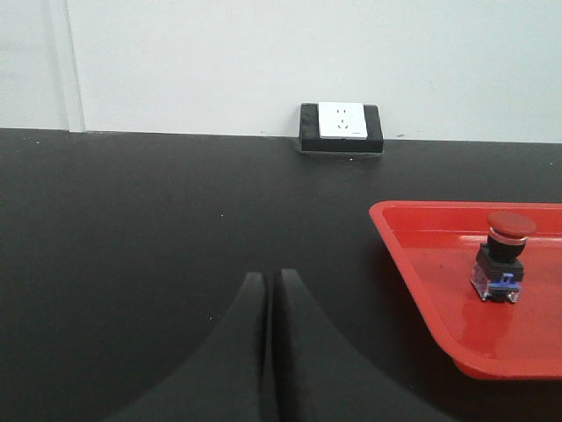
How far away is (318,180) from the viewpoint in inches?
25.67

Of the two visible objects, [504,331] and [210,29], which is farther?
[210,29]

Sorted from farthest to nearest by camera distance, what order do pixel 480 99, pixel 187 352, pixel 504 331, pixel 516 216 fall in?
1. pixel 480 99
2. pixel 516 216
3. pixel 504 331
4. pixel 187 352

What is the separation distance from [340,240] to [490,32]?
549 mm

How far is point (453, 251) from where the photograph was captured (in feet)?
1.53

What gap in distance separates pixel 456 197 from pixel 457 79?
315 millimetres

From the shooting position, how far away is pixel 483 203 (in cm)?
51.2

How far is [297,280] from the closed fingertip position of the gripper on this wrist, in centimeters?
1.9

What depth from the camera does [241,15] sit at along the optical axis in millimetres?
765

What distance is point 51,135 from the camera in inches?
31.83

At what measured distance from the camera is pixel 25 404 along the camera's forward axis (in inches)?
11.08

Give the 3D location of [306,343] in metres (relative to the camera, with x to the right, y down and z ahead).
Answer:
(0.006, 0.028, 0.079)

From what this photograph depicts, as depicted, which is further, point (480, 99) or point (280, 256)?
point (480, 99)

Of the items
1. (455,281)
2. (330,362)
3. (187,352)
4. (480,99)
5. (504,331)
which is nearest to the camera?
(330,362)

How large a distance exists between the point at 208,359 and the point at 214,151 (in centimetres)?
69.7

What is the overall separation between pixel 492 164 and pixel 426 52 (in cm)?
23.5

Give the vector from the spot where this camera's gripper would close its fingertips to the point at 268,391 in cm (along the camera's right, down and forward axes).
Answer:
(-0.3, 10.5, 17.5)

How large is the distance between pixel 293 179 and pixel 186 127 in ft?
0.99

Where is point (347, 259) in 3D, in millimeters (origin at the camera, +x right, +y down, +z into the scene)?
(78, 70, 450)

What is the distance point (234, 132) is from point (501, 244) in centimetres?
57.8

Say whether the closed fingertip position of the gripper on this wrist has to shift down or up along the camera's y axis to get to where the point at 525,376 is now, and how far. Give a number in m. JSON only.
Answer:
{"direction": "down", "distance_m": 0.087}

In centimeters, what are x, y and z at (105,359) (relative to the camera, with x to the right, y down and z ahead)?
(-12.2, 12.2, 31.9)

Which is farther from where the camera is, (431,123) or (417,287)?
(431,123)

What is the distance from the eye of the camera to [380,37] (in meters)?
0.78

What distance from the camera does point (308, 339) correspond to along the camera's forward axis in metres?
0.08

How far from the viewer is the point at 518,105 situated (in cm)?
83.7

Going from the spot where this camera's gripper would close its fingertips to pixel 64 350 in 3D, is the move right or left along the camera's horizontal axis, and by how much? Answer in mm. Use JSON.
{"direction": "left", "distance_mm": 156}
